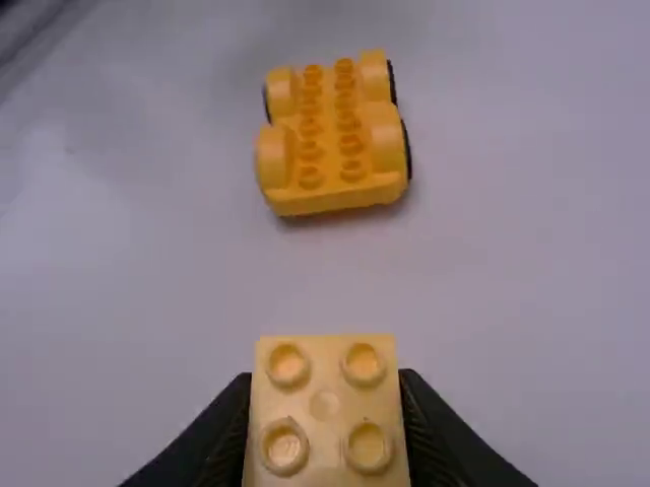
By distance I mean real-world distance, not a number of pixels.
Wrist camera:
Prompt: need distance the spot at pixel (x=243, y=282) to the spot at pixel (x=135, y=87)
Reply in plain English.
Response: The distance of the spot at pixel (x=243, y=282) from the spot at pixel (x=135, y=87) is about 20.2 cm.

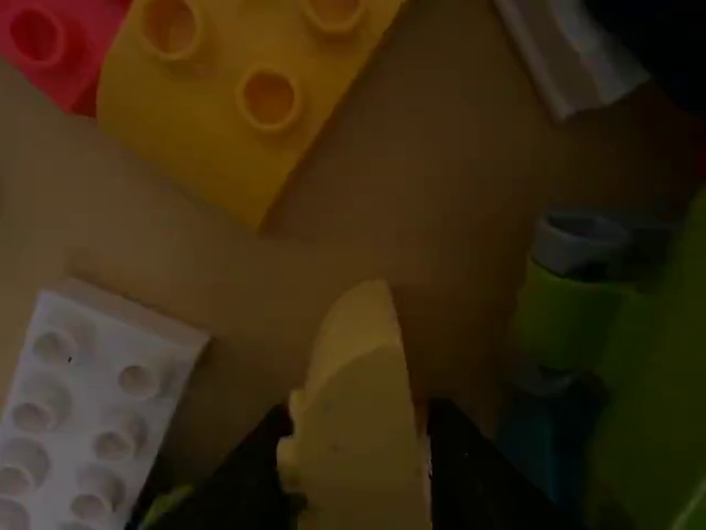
Prompt: need distance the spot at pixel (x=404, y=508) to the spot at pixel (x=163, y=276)
Reply in plain English.
Response: The distance of the spot at pixel (x=404, y=508) from the spot at pixel (x=163, y=276) is about 6.5 cm.

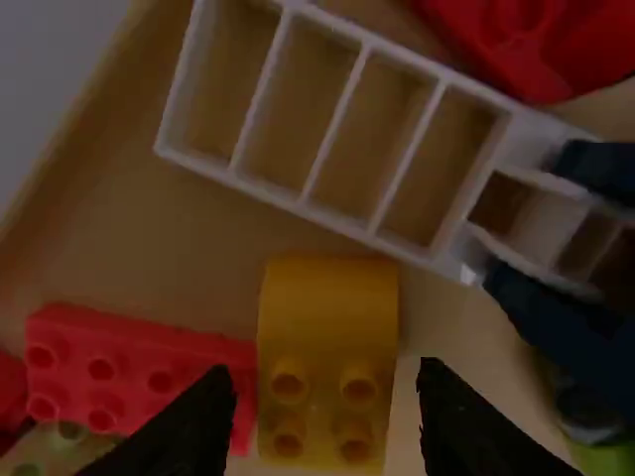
Prompt: need distance the spot at pixel (x=330, y=312) to the spot at pixel (x=461, y=372)
Reply in plain English.
Response: The distance of the spot at pixel (x=330, y=312) from the spot at pixel (x=461, y=372) is about 4.8 cm.

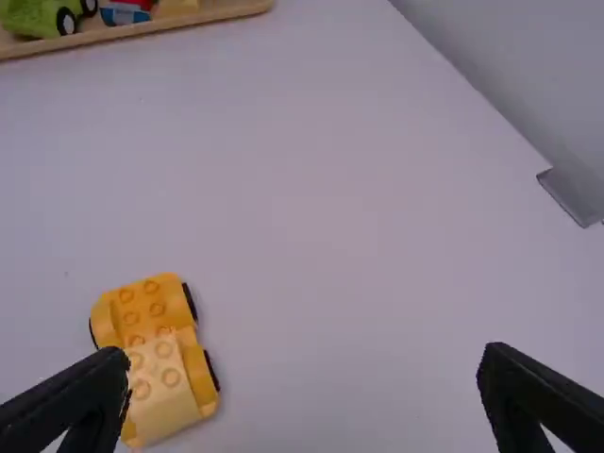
Prompt: need distance the spot at pixel (x=353, y=405) to the spot at pixel (x=49, y=289)
Reply in plain English.
Response: The distance of the spot at pixel (x=353, y=405) from the spot at pixel (x=49, y=289) is about 22.1 cm.

